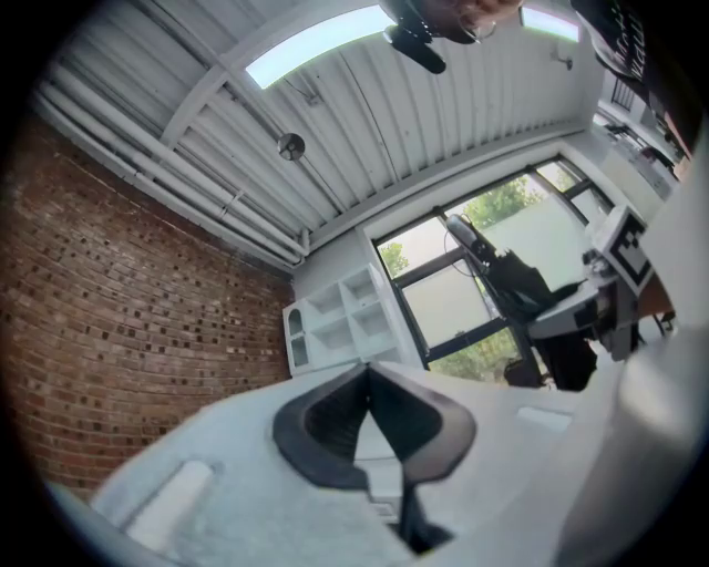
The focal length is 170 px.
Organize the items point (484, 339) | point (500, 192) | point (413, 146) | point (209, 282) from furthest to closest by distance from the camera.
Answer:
point (500, 192), point (413, 146), point (484, 339), point (209, 282)

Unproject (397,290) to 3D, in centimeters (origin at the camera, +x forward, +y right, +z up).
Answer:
(168.7, 38.4, -10.2)

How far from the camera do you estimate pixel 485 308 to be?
4.631 ft

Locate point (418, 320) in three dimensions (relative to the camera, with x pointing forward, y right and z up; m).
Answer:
(1.618, 0.592, -0.405)

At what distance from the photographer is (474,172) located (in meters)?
1.46

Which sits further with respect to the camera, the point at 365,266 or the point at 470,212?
the point at 470,212

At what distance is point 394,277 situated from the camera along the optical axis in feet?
5.82

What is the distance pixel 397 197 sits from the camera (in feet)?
5.48

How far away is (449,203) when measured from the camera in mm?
1788

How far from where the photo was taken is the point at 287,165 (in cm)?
124.4

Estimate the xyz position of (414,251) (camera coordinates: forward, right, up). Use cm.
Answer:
(182.6, 62.4, 32.9)

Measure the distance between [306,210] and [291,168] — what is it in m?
0.50

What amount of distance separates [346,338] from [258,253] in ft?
4.17

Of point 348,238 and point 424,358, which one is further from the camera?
point 348,238

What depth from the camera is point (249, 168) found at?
113.2 cm

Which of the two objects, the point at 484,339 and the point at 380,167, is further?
the point at 380,167

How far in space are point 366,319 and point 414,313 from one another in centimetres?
58.7

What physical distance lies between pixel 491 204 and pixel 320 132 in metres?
1.98

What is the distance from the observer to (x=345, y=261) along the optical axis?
1773 millimetres

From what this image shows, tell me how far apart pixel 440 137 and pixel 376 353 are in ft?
6.86

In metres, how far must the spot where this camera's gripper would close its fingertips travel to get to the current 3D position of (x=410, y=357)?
1.11

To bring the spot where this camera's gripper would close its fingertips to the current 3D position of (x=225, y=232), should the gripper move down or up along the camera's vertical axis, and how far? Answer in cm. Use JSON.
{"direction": "up", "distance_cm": 47.9}

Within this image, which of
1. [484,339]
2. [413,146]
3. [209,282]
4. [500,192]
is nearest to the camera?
[209,282]

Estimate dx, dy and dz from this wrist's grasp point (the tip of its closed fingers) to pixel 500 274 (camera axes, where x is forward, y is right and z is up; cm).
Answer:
(8.3, 18.8, 6.3)

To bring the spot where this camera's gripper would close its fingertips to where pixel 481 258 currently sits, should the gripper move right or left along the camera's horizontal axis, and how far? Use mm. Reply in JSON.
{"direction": "right", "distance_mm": 169}

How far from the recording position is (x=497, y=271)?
19.5cm

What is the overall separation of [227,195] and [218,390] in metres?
1.35
